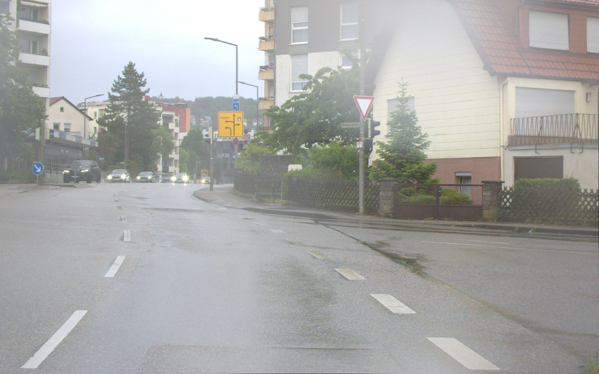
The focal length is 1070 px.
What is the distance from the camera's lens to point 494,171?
109ft

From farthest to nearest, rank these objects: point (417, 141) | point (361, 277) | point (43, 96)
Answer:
point (43, 96) > point (417, 141) > point (361, 277)

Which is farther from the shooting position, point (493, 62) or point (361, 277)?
point (493, 62)

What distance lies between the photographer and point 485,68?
33.7 m

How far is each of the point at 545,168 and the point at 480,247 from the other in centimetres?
1273

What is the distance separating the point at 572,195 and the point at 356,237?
7.80 m

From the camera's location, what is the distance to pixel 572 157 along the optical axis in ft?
99.3

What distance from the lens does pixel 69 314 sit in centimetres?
1043

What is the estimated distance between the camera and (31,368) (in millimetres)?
7934

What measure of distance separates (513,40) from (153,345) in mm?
26361

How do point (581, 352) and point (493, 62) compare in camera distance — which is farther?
point (493, 62)

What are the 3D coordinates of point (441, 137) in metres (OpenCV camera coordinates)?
(4.80, -1.51, 35.70)

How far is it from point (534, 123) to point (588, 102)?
7.47ft

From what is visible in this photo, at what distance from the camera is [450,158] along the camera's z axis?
35188mm

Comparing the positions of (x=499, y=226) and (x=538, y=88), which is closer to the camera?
(x=499, y=226)

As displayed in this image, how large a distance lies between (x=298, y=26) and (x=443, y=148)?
101 feet

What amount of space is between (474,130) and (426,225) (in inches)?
300

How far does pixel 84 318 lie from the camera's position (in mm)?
10317

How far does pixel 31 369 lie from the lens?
312 inches

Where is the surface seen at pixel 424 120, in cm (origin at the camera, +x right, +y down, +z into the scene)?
(384, -189, 3233)

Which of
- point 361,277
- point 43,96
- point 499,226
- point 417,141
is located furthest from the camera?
point 43,96

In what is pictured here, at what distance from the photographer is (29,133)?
76.3 metres

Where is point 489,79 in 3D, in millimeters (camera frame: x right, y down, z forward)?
(5995, -3245, 33440)
